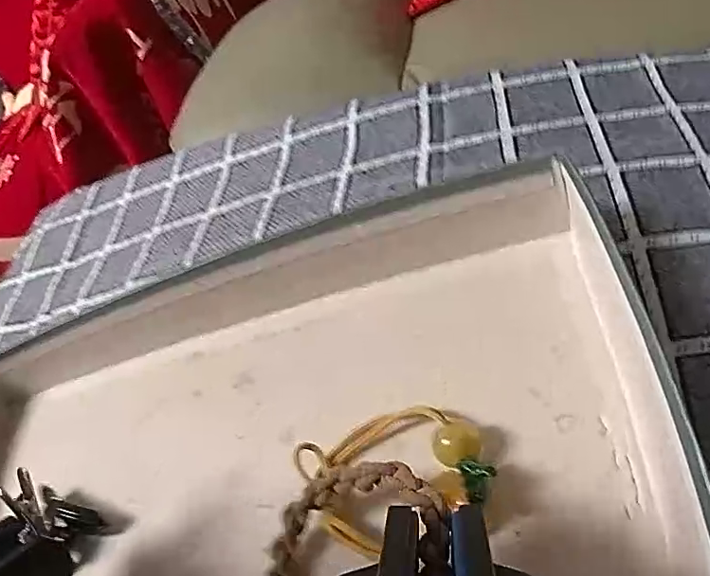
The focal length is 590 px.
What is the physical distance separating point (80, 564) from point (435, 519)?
0.475ft

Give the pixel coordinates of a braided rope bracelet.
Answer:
(332, 491)

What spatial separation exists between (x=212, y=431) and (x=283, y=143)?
17.8 centimetres

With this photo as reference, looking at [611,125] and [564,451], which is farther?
[611,125]

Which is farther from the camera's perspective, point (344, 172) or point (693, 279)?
point (344, 172)

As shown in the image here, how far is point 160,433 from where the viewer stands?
0.682 ft

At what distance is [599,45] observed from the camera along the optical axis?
46.3 cm

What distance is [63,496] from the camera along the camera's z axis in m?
0.209

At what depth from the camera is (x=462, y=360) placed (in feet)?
0.586

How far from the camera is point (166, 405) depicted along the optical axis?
0.216 m

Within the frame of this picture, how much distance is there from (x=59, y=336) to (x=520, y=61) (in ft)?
1.453

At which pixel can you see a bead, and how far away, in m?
(452, 445), 0.147 m

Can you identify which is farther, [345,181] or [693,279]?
[345,181]

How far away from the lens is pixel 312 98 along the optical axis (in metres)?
0.511

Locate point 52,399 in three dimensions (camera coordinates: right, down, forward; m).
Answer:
(-0.148, 0.048, 0.253)

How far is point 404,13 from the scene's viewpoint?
0.678m

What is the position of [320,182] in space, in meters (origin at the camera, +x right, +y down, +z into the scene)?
(-0.017, -0.052, 0.281)

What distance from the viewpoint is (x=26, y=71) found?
124.6cm

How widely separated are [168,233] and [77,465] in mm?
138
